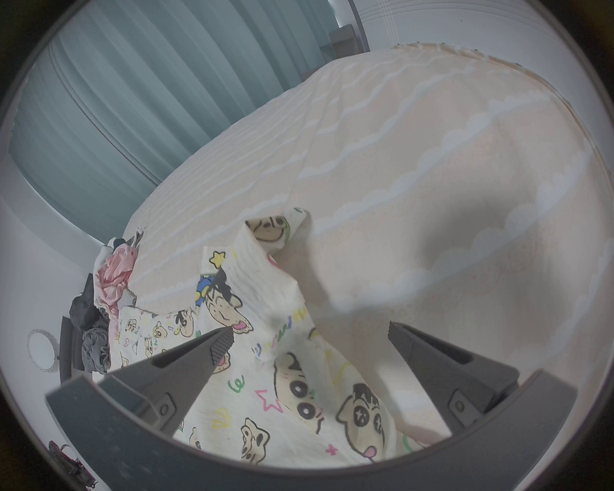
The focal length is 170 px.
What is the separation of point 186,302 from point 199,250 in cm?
8.5

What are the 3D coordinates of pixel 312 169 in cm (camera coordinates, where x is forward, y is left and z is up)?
(19.7, -0.8, 9.6)

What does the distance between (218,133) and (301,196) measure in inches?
48.08

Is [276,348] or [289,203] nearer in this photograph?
[276,348]

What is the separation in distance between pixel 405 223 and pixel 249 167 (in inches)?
12.25

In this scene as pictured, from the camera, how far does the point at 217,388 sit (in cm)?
10.7

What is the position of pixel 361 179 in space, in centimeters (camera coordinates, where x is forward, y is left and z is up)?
(14.8, -5.3, 6.4)

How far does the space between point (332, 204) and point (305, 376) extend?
0.458 feet

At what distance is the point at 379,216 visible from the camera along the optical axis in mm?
127

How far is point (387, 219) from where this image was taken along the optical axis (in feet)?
0.40

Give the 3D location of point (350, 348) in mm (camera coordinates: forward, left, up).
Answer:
(101, -30, -71)

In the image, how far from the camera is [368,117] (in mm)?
165

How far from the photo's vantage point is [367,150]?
0.15m

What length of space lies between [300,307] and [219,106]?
1.31m

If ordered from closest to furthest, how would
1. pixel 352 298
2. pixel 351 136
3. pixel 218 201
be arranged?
pixel 352 298, pixel 351 136, pixel 218 201

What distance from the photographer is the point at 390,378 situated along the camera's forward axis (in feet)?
0.27

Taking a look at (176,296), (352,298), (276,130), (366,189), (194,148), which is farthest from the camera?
(194,148)

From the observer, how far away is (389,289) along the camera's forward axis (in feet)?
0.34

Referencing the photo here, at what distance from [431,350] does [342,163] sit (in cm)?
18.1

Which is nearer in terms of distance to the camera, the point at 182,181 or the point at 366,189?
the point at 366,189

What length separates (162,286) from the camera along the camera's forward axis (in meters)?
0.24

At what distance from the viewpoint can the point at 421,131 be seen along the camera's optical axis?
0.363 feet
